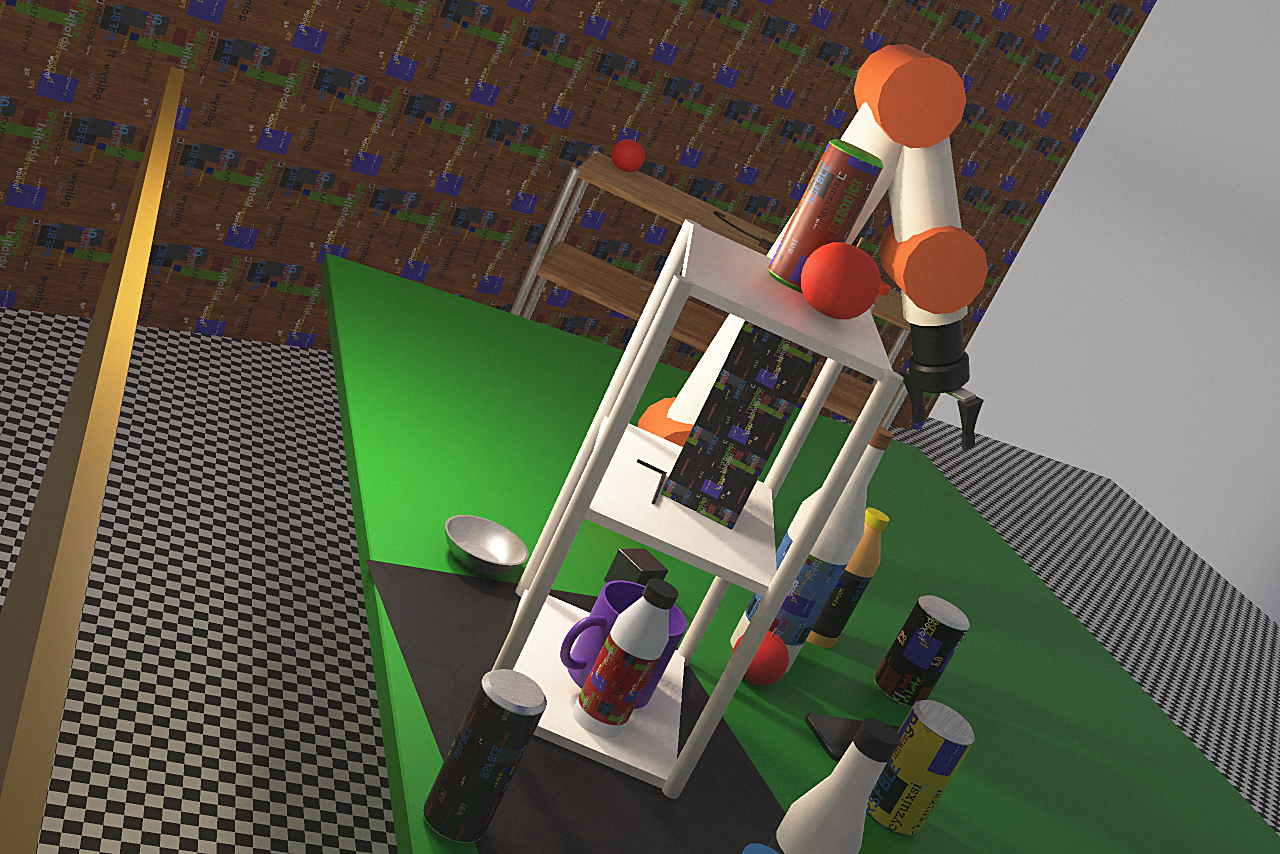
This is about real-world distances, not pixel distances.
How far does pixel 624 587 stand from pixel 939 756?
344mm

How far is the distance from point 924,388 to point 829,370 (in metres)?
0.391

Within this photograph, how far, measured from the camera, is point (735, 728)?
1396 mm

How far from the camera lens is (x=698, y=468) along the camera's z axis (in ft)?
4.070

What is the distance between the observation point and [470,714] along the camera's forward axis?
3.381ft

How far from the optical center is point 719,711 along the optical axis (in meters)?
1.203

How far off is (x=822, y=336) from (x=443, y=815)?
0.482 m

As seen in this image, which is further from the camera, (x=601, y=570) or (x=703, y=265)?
(x=601, y=570)

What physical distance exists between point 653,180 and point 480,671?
5.923 feet

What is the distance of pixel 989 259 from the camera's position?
6030mm

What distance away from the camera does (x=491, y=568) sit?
1.436 metres

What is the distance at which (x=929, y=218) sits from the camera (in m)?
1.597

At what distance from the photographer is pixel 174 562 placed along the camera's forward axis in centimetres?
284.9

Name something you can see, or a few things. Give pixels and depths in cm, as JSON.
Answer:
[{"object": "can", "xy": [919, 767], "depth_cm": 131.5}, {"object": "hex key", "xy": [661, 479], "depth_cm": 128.0}]

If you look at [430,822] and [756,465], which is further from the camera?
[756,465]

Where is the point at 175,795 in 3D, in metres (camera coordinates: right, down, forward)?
(-0.765, 0.607, 2.248)

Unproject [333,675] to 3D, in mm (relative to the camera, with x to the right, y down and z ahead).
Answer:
(-613, 497, 2730)

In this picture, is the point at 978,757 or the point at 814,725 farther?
the point at 978,757
